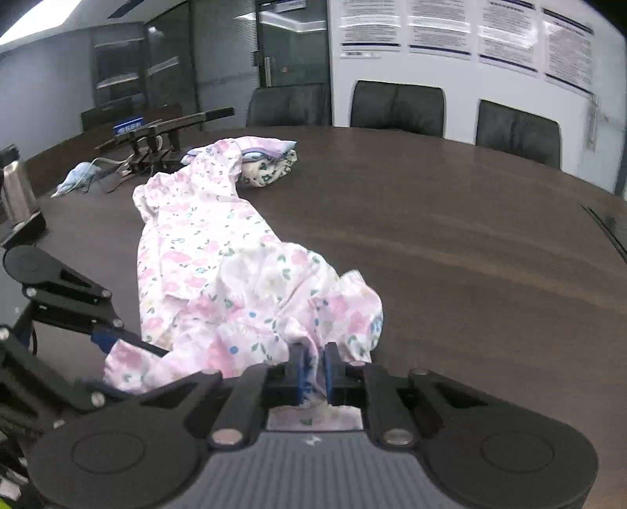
Question: What's the z-distance of the dark wooden table at 470,243 from the camera? (in meters)
Answer: 0.297

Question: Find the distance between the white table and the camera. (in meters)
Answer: no white table visible

